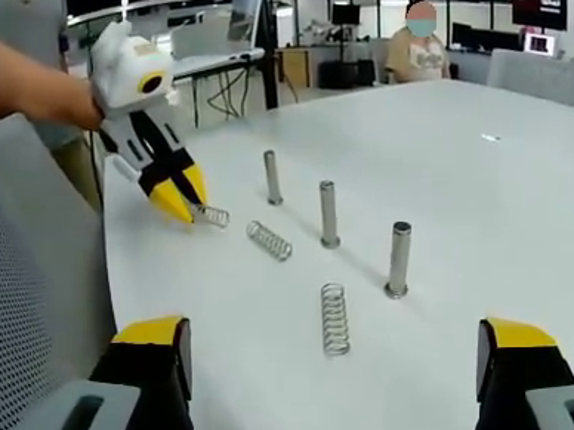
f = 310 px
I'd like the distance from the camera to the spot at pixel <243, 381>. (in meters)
About 0.167 meters
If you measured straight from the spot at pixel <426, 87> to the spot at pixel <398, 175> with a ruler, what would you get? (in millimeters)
About 735 millimeters
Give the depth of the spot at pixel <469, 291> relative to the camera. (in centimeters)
About 19.7 centimeters
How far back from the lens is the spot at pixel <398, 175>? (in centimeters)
About 37.6 centimeters
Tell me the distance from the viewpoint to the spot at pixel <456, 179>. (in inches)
About 13.7 inches
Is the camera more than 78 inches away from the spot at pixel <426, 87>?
No
